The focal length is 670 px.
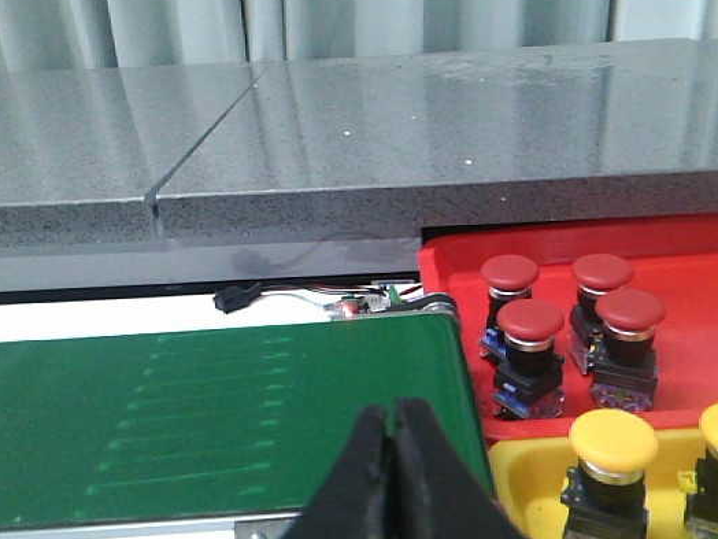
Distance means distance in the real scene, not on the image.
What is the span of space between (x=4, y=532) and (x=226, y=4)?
98.7cm

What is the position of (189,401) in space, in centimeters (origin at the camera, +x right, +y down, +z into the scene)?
(-8.8, 6.8, 35.6)

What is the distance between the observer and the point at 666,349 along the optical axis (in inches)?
18.39

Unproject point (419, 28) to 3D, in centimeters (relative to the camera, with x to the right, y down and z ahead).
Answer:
(10.3, -40.7, 114.0)

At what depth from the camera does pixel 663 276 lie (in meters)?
0.550

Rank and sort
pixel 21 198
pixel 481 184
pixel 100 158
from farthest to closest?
pixel 100 158 > pixel 21 198 > pixel 481 184

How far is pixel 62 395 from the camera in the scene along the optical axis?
369mm

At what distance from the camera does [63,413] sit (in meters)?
0.354

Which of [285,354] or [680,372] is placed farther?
[680,372]

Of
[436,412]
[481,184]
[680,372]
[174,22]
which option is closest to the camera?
[436,412]

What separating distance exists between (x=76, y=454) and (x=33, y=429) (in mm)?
35

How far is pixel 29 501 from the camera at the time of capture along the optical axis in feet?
0.990

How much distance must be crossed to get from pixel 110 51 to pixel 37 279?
706 millimetres

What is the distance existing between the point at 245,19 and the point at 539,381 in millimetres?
948

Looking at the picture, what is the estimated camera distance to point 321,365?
0.374 meters

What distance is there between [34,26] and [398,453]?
1.296m

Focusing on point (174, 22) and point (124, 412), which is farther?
point (174, 22)

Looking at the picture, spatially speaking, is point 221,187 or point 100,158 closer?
point 221,187

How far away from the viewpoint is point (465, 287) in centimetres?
56.9

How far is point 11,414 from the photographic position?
35.8cm

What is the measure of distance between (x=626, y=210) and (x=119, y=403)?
410 mm

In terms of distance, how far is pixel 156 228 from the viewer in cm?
57.3

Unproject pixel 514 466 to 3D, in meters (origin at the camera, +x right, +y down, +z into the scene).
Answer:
(0.083, 0.105, 0.356)
